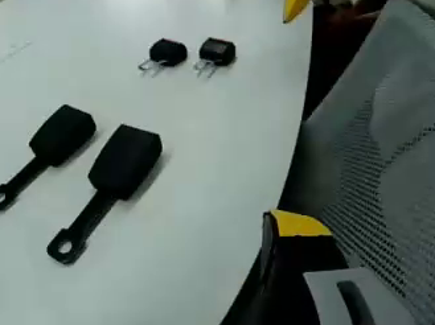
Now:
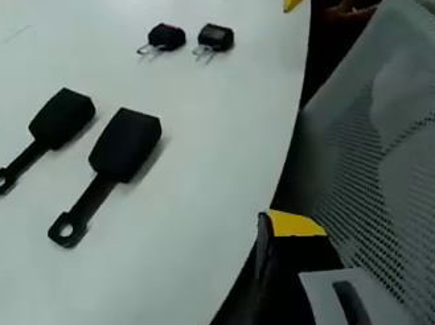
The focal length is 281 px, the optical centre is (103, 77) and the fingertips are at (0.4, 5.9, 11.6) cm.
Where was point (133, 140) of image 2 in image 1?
[133, 157]
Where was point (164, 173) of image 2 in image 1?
[164, 190]
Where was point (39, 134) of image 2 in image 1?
[39, 150]
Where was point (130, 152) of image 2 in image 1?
[130, 169]
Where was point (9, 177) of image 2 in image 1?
[10, 193]
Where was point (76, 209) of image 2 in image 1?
[75, 226]
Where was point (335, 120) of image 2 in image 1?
[337, 133]
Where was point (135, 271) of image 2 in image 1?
[134, 288]
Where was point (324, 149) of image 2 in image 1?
[326, 162]
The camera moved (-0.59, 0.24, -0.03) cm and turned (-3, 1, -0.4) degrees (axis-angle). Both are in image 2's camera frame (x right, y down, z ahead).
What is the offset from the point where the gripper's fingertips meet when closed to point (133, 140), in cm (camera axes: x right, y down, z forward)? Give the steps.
In image 1: (133, 157)
Lens distortion: small
Without the rotation = (133, 157) rotated by (3, -1, 0.4) degrees = (127, 141)
Shift in x = 127 - 133 = -6 px, too small to triangulate
Depth: about 26.8 cm
Right of the camera: about 3.0 cm
Down from the camera: about 6.2 cm
From the fingertips = (right, down, depth) - fingertips = (3.0, 6.2, 26.8) - (0.4, 5.9, 11.6) = (2.6, 0.3, 15.2) cm
Between the fingers? no
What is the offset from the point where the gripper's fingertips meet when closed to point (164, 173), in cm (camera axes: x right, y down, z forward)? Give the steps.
In image 1: (164, 190)
Lens distortion: too large to triangulate
Depth: about 25.9 cm
Right of the camera: about 6.0 cm
Down from the camera: about 9.5 cm
From the fingertips = (right, down, depth) - fingertips = (6.0, 9.5, 25.9) - (0.4, 5.9, 11.6) = (5.6, 3.6, 14.3) cm
Between the fingers? no
